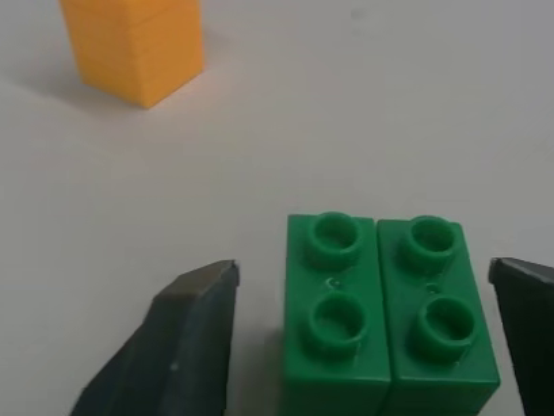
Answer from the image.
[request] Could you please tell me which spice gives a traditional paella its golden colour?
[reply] Saffron
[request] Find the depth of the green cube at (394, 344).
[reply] 77 millimetres
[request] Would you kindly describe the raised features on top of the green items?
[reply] They have round, ring-shaped studs with hollow centres.
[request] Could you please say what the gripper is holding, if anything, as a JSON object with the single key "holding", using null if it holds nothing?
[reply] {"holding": null}
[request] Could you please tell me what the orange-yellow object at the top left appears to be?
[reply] It appears to be a plain block, only partly in view.
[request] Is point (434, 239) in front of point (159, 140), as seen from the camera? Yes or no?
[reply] Yes
